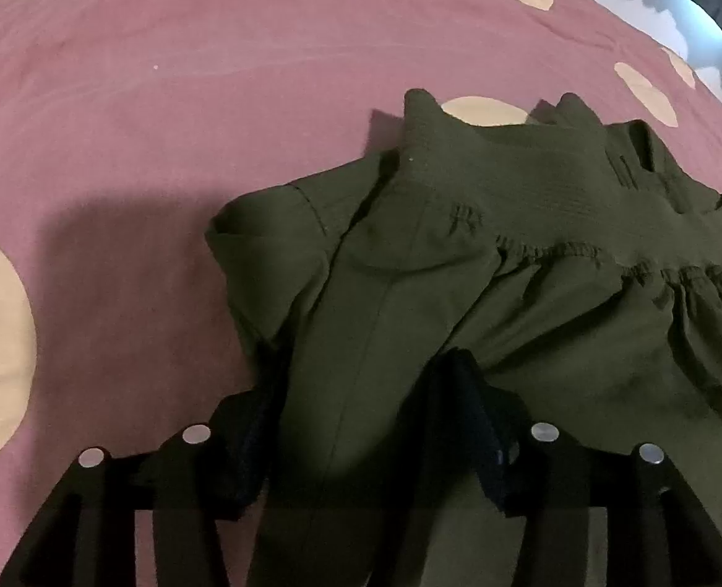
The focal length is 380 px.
Depth of the small olive-green dress at (552, 253) from the viewer? Answer: 13 cm.
Depth of the spot at pixel (189, 156) from the viewer? Answer: 13 cm.
Depth of the spot at pixel (90, 109) from the viewer? Answer: 13 cm.
Depth of the spot at pixel (425, 572) from the viewer? Answer: 9 cm.
Depth of the spot at pixel (93, 152) from the viewer? Answer: 12 cm.
Depth of the spot at pixel (300, 576) from the viewer? Answer: 8 cm.
How far from the camera would you say the spot at pixel (542, 553) is? Answer: 4 cm.
